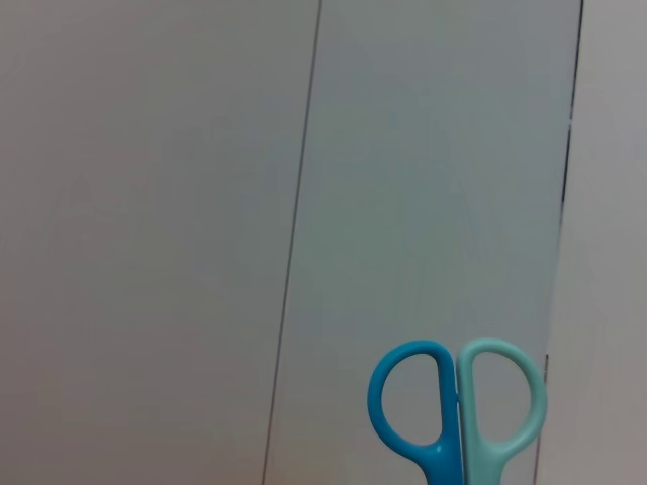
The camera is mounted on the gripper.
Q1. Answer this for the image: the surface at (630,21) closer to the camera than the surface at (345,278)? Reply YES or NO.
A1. NO

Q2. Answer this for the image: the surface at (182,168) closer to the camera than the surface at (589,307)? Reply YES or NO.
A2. YES

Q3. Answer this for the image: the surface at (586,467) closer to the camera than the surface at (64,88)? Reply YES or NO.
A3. NO

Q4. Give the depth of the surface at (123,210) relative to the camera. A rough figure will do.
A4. about 12 inches

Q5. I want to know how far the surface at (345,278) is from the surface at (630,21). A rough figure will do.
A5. about 19 inches

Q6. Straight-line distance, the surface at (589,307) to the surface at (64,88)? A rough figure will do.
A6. about 23 inches

